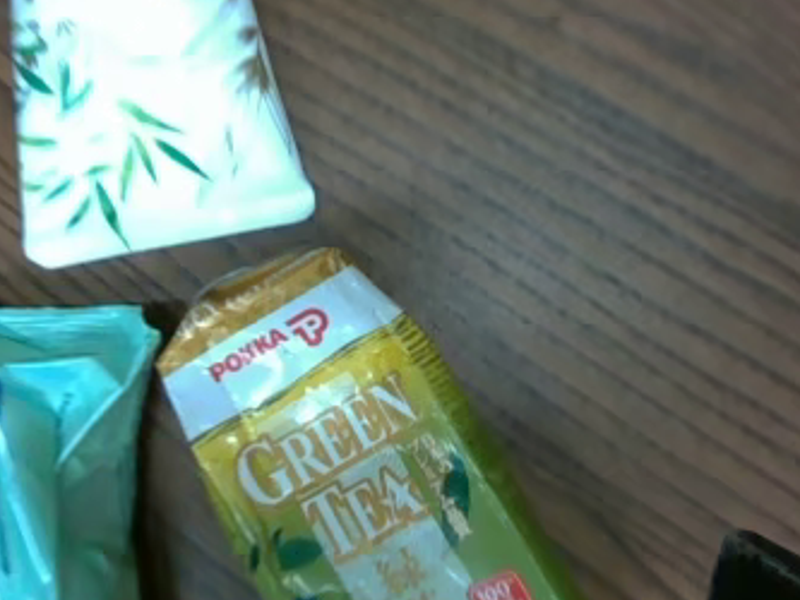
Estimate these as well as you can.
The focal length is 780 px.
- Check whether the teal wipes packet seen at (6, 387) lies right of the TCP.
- Nope.
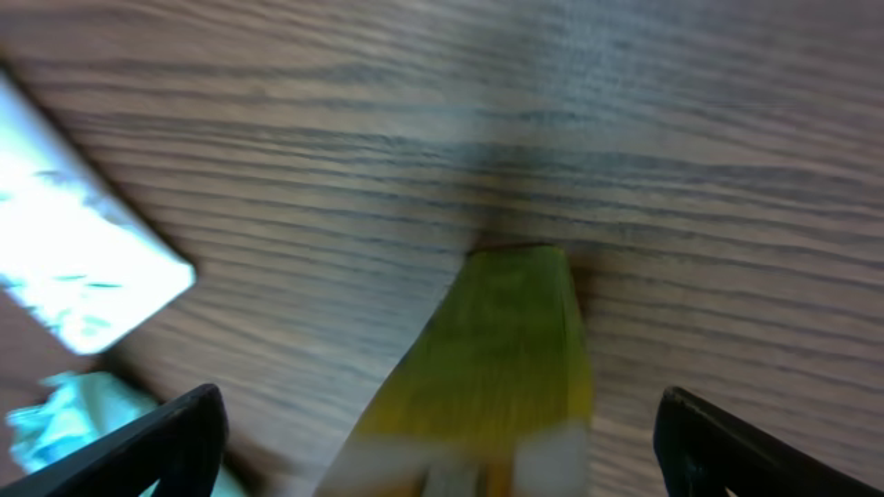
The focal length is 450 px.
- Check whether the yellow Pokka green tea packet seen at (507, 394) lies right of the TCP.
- Yep.
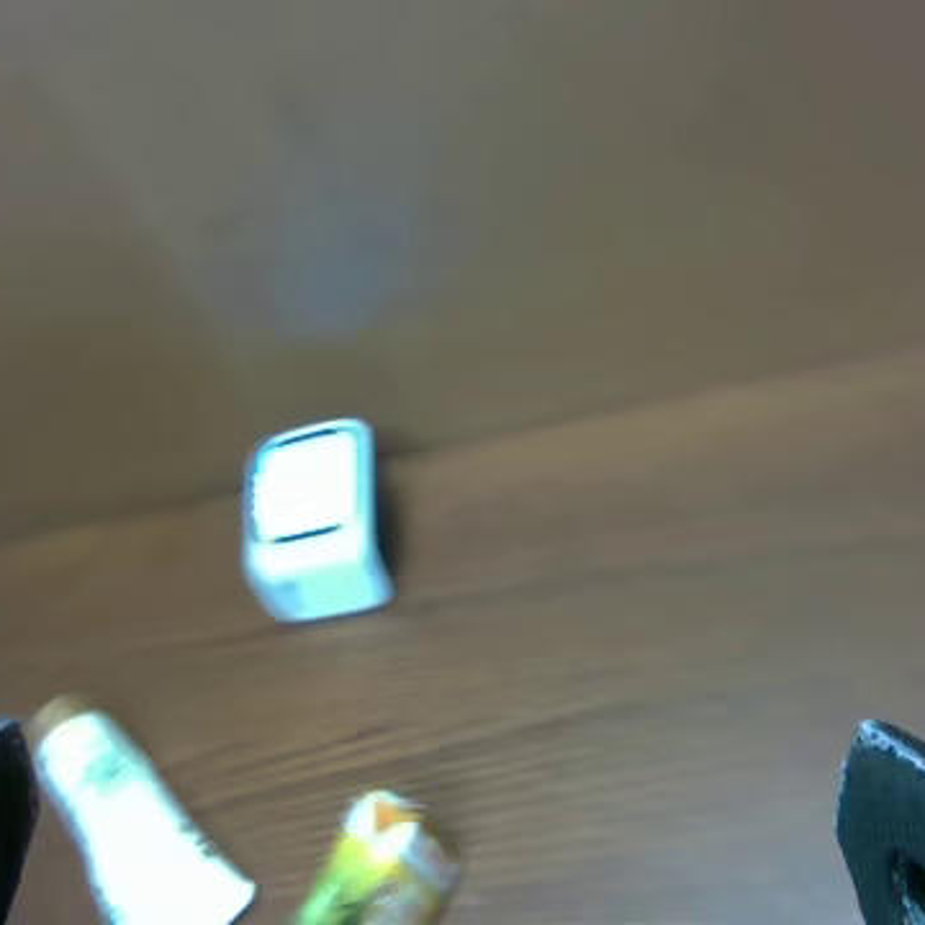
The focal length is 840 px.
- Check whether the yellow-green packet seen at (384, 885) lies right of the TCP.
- Nope.
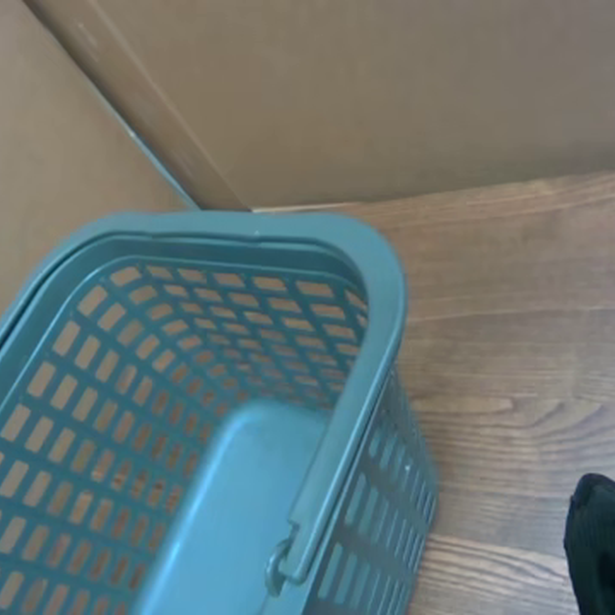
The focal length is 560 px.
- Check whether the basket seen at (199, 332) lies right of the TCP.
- Nope.
